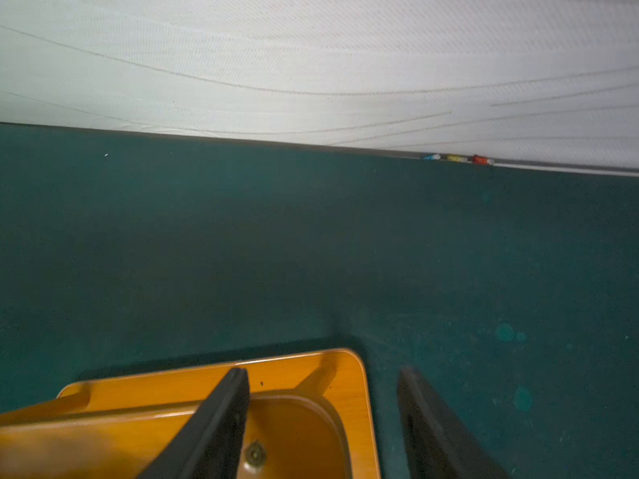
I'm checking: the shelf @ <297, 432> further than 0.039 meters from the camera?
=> Yes.
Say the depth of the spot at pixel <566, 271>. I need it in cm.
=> It's 22.3 centimeters away.
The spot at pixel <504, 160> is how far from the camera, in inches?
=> Close to 10.6 inches.
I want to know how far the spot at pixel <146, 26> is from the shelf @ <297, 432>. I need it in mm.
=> Around 279 millimeters, point to point.
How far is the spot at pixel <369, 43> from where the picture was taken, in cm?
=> Somewhere near 19.3 centimeters.
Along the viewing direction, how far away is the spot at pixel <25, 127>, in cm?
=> Estimated at 39.0 centimeters.
